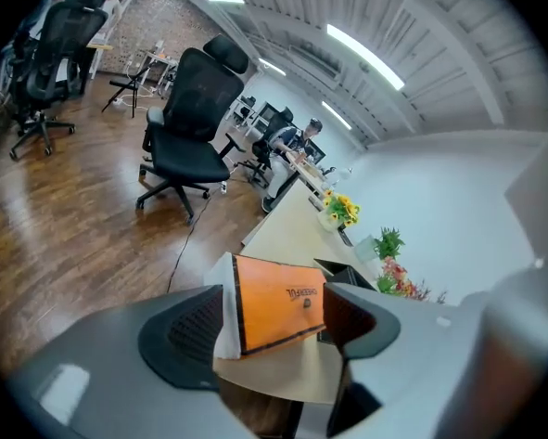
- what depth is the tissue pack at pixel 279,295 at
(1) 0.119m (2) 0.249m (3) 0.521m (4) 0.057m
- 1
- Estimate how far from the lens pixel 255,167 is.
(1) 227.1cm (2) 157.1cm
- 1
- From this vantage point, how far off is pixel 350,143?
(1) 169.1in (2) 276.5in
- 1
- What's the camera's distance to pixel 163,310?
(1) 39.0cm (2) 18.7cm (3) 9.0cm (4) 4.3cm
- 4
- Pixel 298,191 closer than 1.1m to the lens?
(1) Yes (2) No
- 1
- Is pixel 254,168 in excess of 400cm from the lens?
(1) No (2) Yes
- 1
